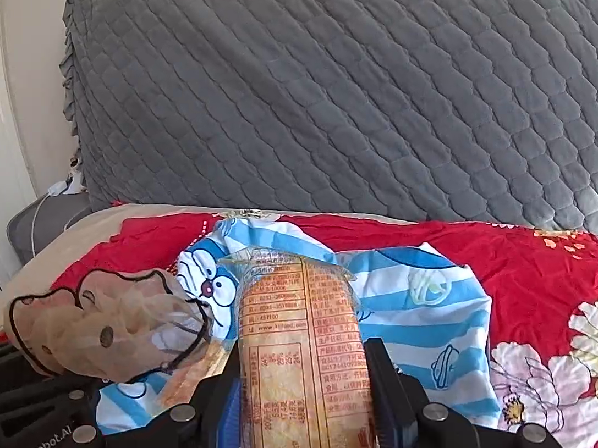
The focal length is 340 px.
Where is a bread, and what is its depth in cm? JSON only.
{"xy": [308, 433], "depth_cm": 8.3}
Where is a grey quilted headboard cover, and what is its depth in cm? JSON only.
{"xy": [403, 64], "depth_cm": 43.8}
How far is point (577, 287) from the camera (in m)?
0.30
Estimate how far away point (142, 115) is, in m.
0.58
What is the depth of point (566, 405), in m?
0.20
